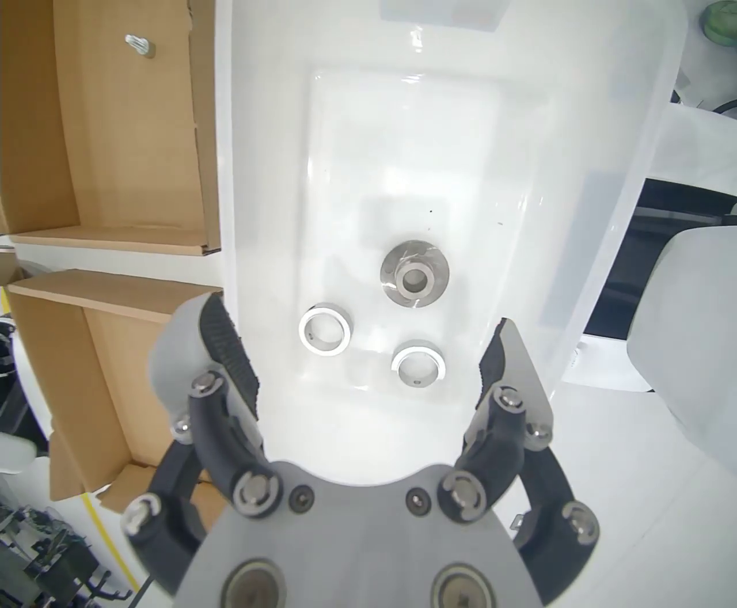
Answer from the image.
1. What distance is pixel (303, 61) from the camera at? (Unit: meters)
0.193
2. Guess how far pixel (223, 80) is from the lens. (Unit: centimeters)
12.1
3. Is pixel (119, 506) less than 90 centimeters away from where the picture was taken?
Yep.
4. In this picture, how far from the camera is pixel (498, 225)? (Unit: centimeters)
20.9
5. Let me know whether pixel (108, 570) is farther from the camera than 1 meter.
Yep.
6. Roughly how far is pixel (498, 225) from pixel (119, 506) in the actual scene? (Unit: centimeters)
56.9
